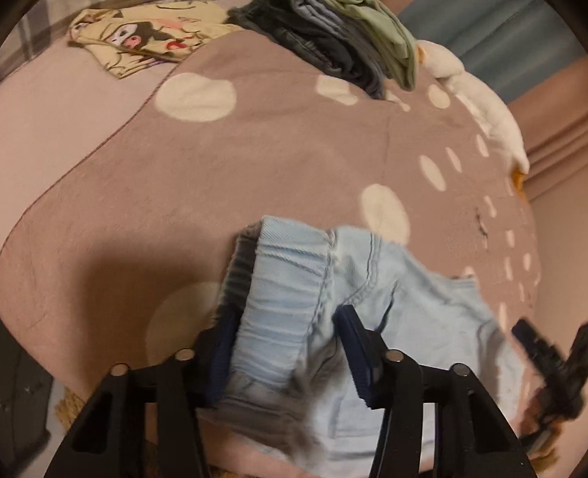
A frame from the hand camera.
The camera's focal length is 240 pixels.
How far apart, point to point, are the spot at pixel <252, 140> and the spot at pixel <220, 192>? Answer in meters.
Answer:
approx. 0.056 m
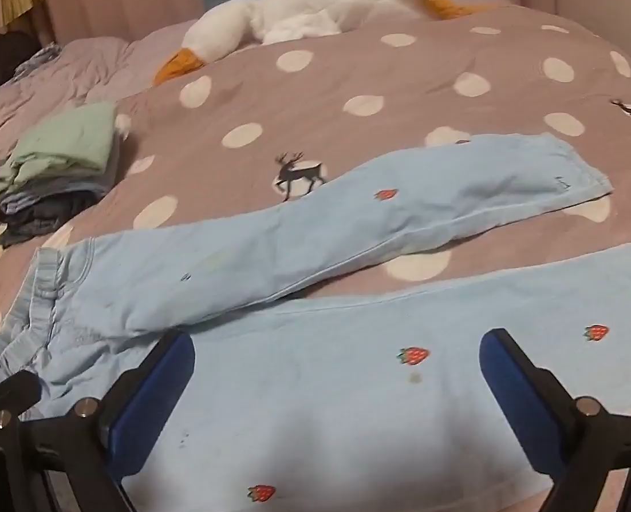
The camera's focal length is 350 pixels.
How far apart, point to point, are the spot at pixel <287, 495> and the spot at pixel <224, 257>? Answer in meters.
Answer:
approx. 0.183 m
